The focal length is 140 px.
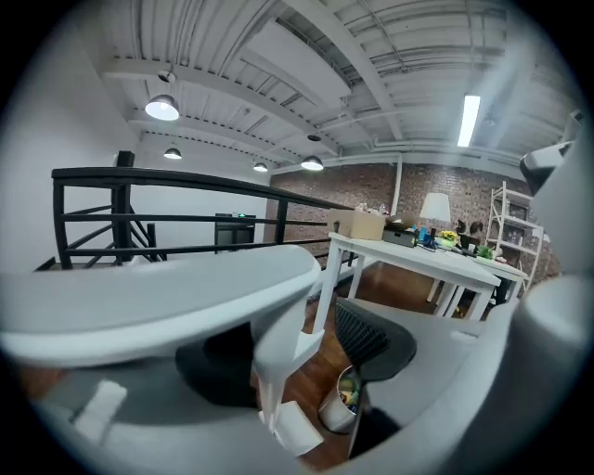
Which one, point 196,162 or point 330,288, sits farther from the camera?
point 196,162

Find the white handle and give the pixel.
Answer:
(277, 371)

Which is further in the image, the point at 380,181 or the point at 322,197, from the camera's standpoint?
the point at 322,197

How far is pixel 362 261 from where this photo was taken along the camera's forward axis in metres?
1.232

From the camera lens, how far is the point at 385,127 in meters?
2.348

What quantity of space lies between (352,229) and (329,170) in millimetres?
4208

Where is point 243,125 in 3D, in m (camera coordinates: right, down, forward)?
(-1.504, -2.980, 3.223)

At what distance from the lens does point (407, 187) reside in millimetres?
2677

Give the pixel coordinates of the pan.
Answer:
[298,432]

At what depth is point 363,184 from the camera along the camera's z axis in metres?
3.488

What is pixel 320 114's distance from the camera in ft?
8.243

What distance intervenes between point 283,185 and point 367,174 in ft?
11.790

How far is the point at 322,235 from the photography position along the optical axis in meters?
4.506

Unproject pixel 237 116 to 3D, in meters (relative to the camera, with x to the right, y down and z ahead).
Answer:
(-1.515, -2.911, 2.763)

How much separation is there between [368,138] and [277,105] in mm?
2125

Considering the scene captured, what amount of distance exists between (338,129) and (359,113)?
32.74 inches

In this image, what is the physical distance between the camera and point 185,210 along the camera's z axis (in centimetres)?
427.7

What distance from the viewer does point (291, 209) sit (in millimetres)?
5553

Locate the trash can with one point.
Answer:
[335,401]

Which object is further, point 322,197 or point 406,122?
point 322,197
